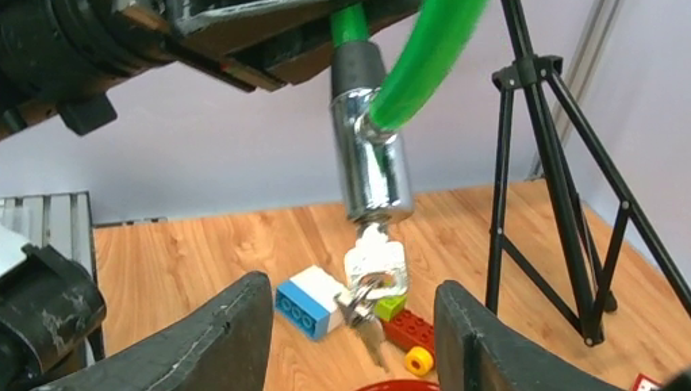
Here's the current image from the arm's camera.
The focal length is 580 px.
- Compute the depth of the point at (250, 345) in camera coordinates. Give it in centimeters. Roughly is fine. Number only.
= 12
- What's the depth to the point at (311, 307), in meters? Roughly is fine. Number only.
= 0.59
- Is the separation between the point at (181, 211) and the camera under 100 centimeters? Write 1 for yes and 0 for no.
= 1
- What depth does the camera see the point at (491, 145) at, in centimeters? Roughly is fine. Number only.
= 93
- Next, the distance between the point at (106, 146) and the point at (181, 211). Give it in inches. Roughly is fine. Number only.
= 5
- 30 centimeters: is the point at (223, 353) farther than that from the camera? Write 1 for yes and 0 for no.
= 0
